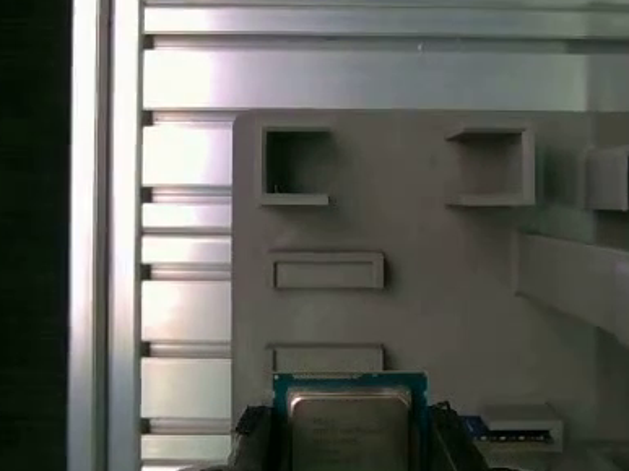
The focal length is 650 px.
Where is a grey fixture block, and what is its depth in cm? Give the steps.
Pixel: (293, 268)
Edges: (272, 270), (384, 270)
Span in pixels = 384 - 272 = 112 px
Real span ≈ 5.5 cm
Depth = focal length · real span / span in pixels = 650 · 5.5 / 112 = 31.9 cm
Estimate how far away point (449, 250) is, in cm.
32.7
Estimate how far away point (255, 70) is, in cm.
33.4
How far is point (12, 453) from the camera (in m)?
1.18
